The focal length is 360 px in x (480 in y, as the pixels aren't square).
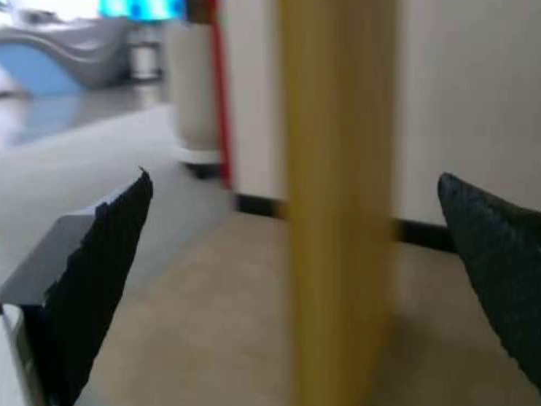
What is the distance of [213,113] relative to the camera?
152.6 centimetres

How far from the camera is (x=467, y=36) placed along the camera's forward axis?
2.563 feet

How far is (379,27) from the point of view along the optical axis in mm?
513

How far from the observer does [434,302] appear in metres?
0.74

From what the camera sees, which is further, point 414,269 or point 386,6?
point 414,269

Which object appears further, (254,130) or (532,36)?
(254,130)

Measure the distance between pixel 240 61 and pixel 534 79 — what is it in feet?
2.50

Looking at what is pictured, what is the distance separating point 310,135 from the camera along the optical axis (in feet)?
1.12

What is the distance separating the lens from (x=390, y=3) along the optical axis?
55.8 cm

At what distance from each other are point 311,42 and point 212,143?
1279 mm

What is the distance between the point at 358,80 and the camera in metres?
0.45

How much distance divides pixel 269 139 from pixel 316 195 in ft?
2.50

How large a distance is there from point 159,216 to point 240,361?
621 millimetres

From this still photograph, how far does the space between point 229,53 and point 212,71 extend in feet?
1.22

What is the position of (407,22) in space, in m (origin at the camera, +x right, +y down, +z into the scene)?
(0.328, -0.325, 0.839)

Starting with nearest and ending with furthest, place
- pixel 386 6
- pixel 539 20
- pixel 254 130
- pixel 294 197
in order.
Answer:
pixel 294 197 < pixel 386 6 < pixel 539 20 < pixel 254 130

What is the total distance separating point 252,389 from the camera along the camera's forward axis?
0.58 meters

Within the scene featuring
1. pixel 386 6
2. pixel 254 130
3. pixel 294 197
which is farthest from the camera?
pixel 254 130

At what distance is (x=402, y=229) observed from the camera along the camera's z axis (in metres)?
0.96

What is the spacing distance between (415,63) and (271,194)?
519 millimetres

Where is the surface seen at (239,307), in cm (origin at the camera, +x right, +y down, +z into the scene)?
(-6.6, 16.5, 75.1)

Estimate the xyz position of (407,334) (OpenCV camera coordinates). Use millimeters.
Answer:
(257, 187, 672)

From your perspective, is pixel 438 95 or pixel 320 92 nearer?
pixel 320 92
